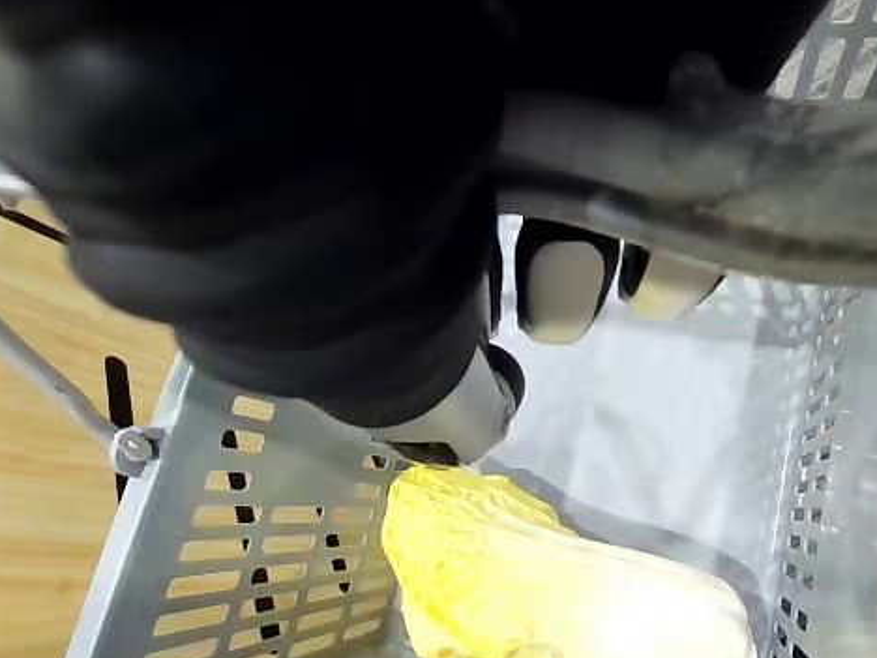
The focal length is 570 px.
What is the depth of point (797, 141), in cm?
6.3
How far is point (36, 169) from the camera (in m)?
0.050
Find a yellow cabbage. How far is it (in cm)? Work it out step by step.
Location: (568, 610)
Endpoints: (399, 589), (745, 609)
Size in the image = √((745 - 399)² + (609 - 589)²) = 347 px
Physical size ≈ 18.7 cm
Depth = focal length × physical size / size in the image = 570 × 18.7 / 347 = 30.7 cm
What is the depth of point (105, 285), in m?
0.062
